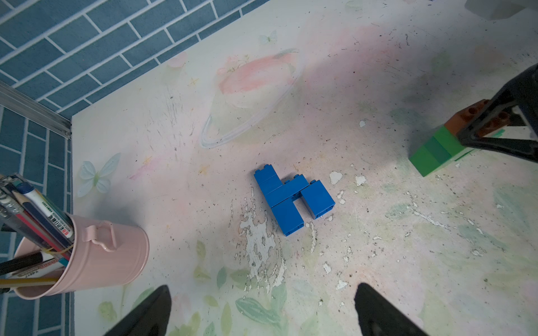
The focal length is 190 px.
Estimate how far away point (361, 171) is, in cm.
28.6
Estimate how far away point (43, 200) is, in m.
0.201
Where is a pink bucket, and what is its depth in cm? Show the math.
Position in the image: (111, 249)
Endpoints: (73, 215), (85, 289)
Apparent size = √((85 - 73)² + (289 - 215)²) = 75 px
True size ≈ 9.3 cm
Depth = focal length · true size / apparent size = 190 · 9.3 / 75 = 23.6 cm
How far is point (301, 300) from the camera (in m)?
0.250
